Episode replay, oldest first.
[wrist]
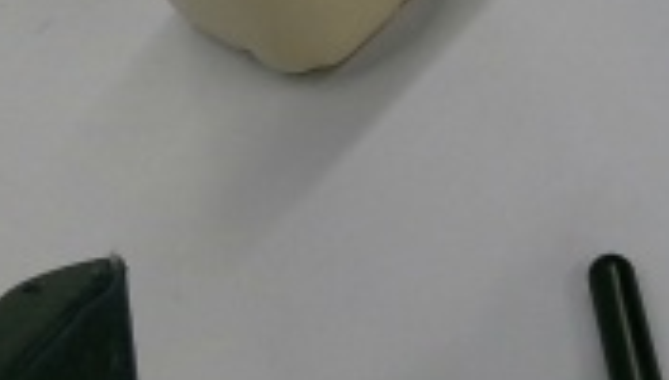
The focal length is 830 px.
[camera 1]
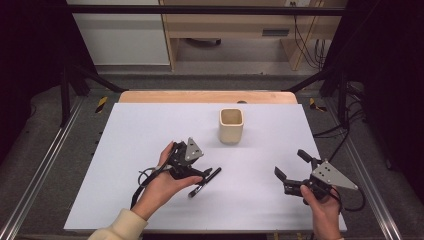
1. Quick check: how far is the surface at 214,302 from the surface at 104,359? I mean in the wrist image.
About 14.7 centimetres
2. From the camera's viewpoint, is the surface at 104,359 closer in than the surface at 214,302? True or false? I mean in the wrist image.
True
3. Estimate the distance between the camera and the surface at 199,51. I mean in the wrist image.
About 28.9 centimetres
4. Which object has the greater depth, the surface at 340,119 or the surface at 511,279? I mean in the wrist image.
The surface at 340,119
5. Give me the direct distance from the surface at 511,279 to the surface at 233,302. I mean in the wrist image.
About 7.7 centimetres
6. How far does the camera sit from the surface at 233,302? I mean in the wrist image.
About 23.1 centimetres
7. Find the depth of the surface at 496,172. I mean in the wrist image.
About 23.2 centimetres
